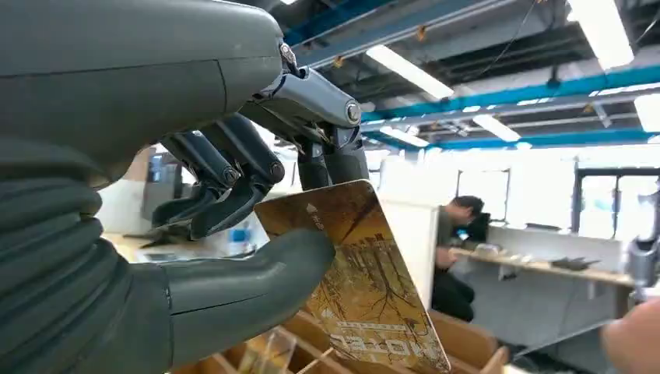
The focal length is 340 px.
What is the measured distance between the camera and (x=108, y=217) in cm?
149.6

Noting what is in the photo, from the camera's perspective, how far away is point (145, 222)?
62.95 inches

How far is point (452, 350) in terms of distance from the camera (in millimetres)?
247

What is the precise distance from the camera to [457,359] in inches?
9.45
